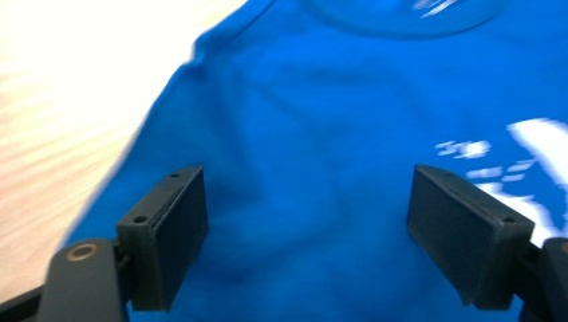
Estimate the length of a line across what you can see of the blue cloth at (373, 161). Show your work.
Physical span ≈ 17.7 cm
Edges: (123, 161), (559, 161)
Span in the image = 559 - 123 = 436 px
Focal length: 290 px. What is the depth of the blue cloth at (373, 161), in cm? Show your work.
Depth = focal length × physical span / span in the image = 290 × 17.7 / 436 = 11.8 cm
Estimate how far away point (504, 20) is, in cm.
15.7
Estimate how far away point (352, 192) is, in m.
0.099
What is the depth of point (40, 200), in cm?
11.3
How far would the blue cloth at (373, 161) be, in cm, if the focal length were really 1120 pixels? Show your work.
Depth = focal length × physical span / span in the image = 1120 × 17.7 / 436 = 45.5 cm
